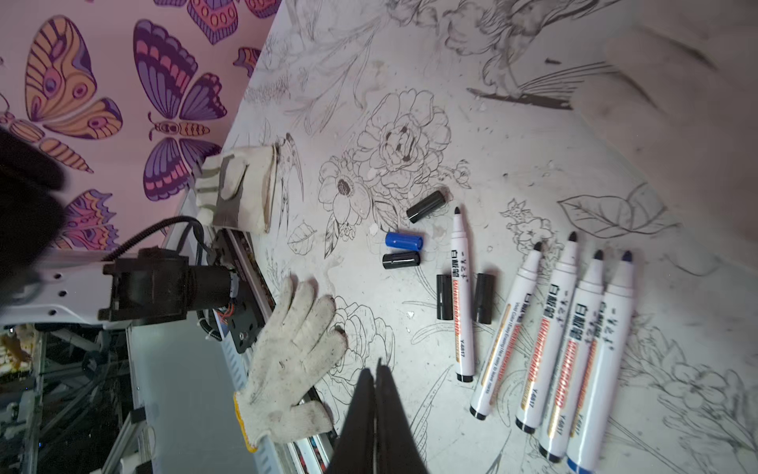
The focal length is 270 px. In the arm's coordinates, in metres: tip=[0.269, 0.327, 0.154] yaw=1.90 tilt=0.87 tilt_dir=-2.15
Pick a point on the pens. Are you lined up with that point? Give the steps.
Pens: pixel (549, 336)
Where the gripper would land if it went straight down: (482, 330)
Offset right in the picture ≈ 0.045 m
Offset up in the picture ≈ 0.003 m
Picture right, in the arm's axes = (cos(yaw), sin(yaw)) = (cos(1.90), sin(1.90)) = (-0.323, 0.946)
Picture up, in the arm's axes = (-sin(yaw), cos(yaw)) = (-0.946, -0.323)
Move = offset right × picture right + offset up × picture up = 0.045 × (-0.323, 0.946) + 0.003 × (-0.946, -0.323) = (-0.017, 0.042) m
New position = tip + move = (0.269, 0.327) + (-0.017, 0.042) = (0.252, 0.369) m
Distance to move = √((-0.017)² + 0.042²) = 0.045 m
Lined up (within 0.02 m)? 0.045 ≥ 0.02, so no
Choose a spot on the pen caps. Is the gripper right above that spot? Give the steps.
Pen caps: pixel (404, 241)
Where the gripper would land if it went straight down: (482, 330)
Offset right in the picture ≈ -0.060 m
Offset up in the picture ≈ 0.070 m
Picture right, in the arm's axes = (cos(yaw), sin(yaw)) = (cos(1.90), sin(1.90)) = (-0.323, 0.946)
Picture up, in the arm's axes = (-sin(yaw), cos(yaw)) = (-0.946, -0.323)
Move = offset right × picture right + offset up × picture up = -0.060 × (-0.323, 0.946) + 0.070 × (-0.946, -0.323) = (-0.047, -0.079) m
New position = tip + move = (0.269, 0.327) + (-0.047, -0.079) = (0.222, 0.248) m
Distance to move = √((-0.047)² + (-0.079)²) = 0.092 m
Lined up (within 0.02 m)? 0.092 ≥ 0.02, so no
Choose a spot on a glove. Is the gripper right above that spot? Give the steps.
Glove: pixel (293, 352)
Where the gripper would land if it went straight down: (482, 330)
Offset right in the picture ≈ -0.225 m
Offset up in the picture ≈ -0.044 m
Picture right, in the arm's axes = (cos(yaw), sin(yaw)) = (cos(1.90), sin(1.90)) = (-0.323, 0.946)
Picture up, in the arm's axes = (-sin(yaw), cos(yaw)) = (-0.946, -0.323)
Move = offset right × picture right + offset up × picture up = -0.225 × (-0.323, 0.946) + (-0.044) × (-0.946, -0.323) = (0.114, -0.199) m
New position = tip + move = (0.269, 0.327) + (0.114, -0.199) = (0.383, 0.128) m
Distance to move = √(0.114² + (-0.199)²) = 0.229 m
Lined up (within 0.02 m)? 0.229 ≥ 0.02, so no
